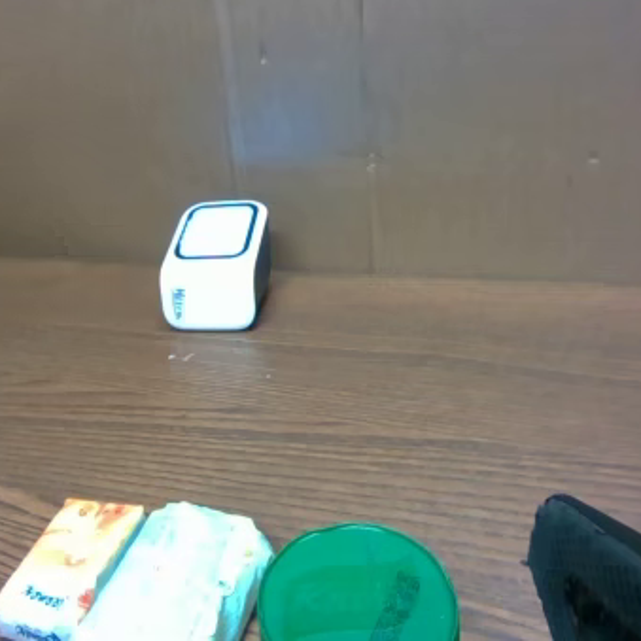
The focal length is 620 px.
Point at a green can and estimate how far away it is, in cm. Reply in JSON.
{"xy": [356, 585], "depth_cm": 20.5}
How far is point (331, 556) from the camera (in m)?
0.216
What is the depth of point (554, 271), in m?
0.570
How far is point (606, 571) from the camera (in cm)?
7.6
